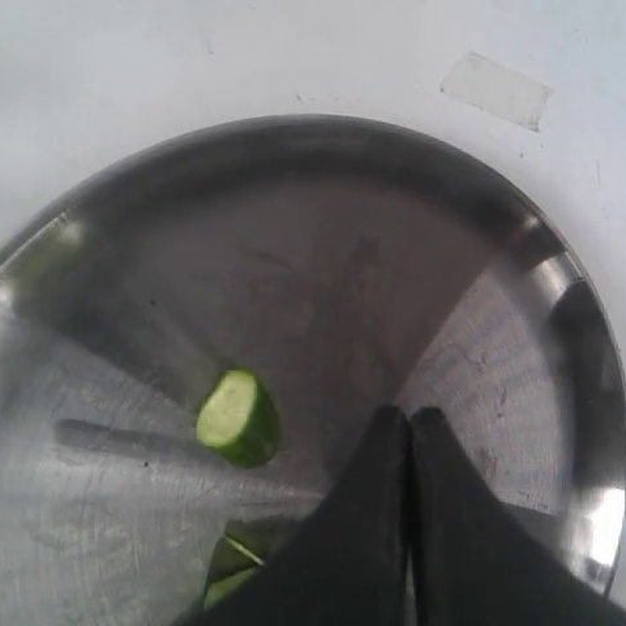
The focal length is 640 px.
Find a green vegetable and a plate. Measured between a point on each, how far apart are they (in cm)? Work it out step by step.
Green vegetable: pixel (239, 417), depth ≈ 19.6 cm
Plate: pixel (378, 248), depth ≈ 22.8 cm
Difference in the image plane ≈ 6.8 cm
Depth difference = 22.8 − 19.6 = 3.2 cm
Straight-line distance = √(difference in the image plane² + depth difference²) = √(6.8² + 3.2²) = 7.5 cm
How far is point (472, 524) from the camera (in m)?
0.078
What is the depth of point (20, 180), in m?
0.177
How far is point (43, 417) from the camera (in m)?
0.180
